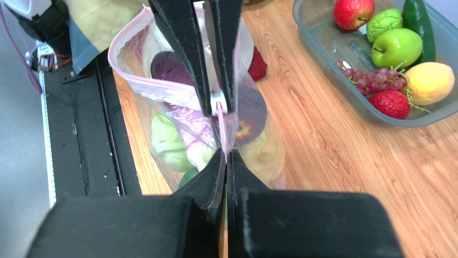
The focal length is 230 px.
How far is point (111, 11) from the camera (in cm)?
49.6
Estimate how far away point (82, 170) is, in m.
0.457
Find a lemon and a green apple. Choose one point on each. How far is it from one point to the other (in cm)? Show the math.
Lemon: at (430, 81), depth ≈ 41.0 cm
Green apple: at (398, 47), depth ≈ 43.4 cm
Gap in the image plane ≈ 8.1 cm
Depth gap = 43.4 - 41.0 = 2.4 cm
Total distance = √(gap in the image plane² + depth gap²) = √(8.1² + 2.4²) = 8.4 cm
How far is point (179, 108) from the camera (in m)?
0.185
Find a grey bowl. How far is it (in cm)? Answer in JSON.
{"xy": [322, 51], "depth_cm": 44.3}
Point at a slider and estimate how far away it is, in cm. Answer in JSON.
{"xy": [215, 99], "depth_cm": 14.2}
